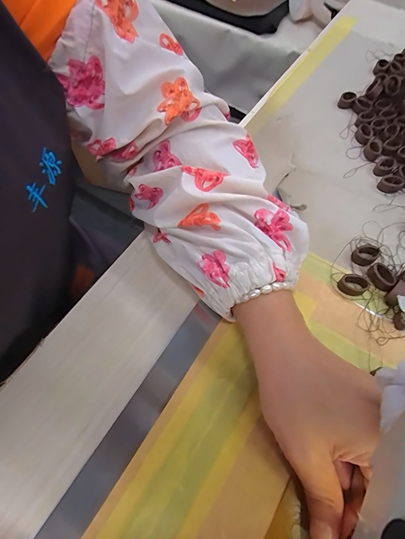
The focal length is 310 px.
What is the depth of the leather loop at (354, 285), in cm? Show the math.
Opposite edges: (336, 285), (369, 285)
True size: about 2.6 cm
Apparent size = 369 - 336 = 33 px
Distance = focal length * true size / apparent size = 310 * 2.6 / 33 = 24.4 cm
